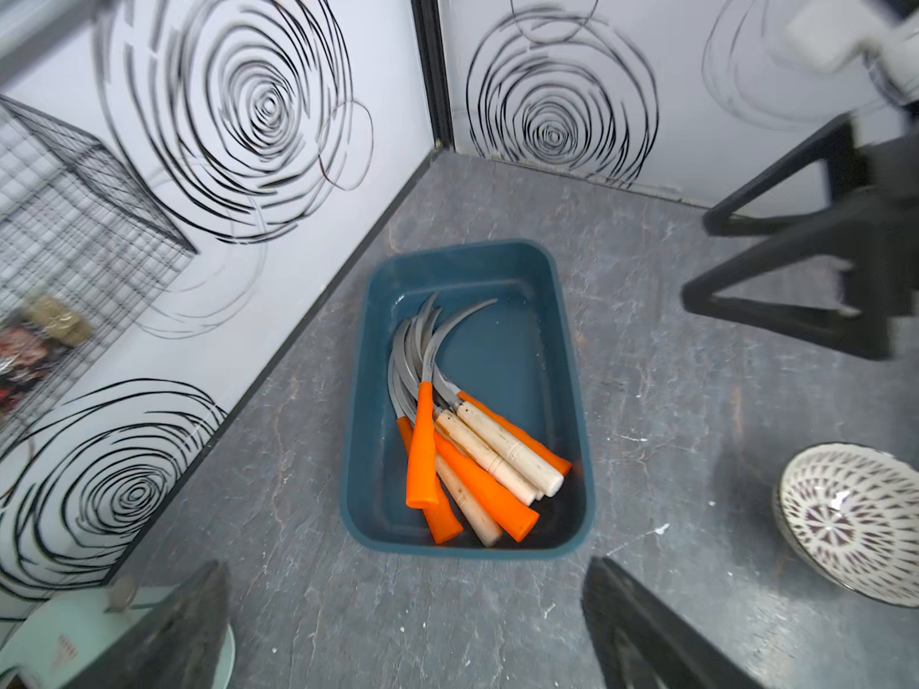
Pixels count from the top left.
How far must I translate sideways so my jaws align with the dark teal storage box at (508, 357)? (in mm) A rough figure will do.
133 mm right
how much further does the gripper need to advance to be level with the dark teal storage box at (508, 357)
(in mm) A rough figure will do.
374 mm
